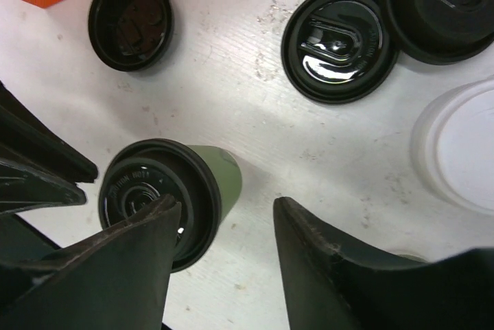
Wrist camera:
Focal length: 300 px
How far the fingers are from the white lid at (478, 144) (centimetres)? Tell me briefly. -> The gap from the gripper tips to the white lid at (478, 144) is around 16.7 centimetres.
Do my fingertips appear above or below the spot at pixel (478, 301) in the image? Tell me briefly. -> The fingertips appear above the spot at pixel (478, 301) in the image.
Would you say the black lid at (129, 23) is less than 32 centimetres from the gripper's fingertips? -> yep
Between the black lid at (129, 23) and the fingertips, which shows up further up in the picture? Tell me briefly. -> The black lid at (129, 23) is further up in the picture.
